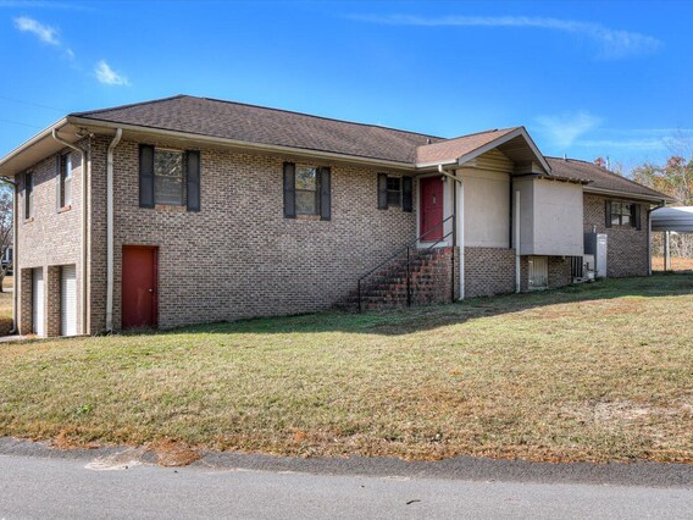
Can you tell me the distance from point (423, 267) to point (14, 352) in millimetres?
10060

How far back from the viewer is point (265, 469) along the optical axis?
5.70m

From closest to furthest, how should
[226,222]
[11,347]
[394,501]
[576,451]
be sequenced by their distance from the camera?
[394,501]
[576,451]
[11,347]
[226,222]

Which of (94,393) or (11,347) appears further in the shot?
(11,347)

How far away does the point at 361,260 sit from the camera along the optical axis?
58.2 ft

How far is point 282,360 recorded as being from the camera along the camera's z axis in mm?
9534

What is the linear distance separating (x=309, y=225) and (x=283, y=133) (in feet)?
8.09

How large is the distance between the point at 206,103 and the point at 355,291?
21.4 ft

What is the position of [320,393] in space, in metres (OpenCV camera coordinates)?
(-0.30, 1.54, 7.52)

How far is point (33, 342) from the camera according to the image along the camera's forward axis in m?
13.0

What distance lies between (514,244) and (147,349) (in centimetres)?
1175

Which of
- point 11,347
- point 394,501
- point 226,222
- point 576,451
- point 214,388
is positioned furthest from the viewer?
point 226,222

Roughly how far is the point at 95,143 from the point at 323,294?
21.8 feet

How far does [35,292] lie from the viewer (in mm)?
19022

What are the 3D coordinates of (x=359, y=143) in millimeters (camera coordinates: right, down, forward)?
(364, -3317, 18554)

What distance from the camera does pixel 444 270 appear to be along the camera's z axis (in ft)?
57.0

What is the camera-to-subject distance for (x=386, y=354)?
971 cm

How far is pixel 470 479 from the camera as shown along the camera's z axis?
212 inches

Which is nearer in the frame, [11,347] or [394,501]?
[394,501]

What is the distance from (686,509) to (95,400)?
614 centimetres

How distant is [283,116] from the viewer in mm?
18990

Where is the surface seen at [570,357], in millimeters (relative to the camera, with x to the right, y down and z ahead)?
(3048, 1321, 8922)

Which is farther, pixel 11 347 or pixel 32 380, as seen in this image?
pixel 11 347
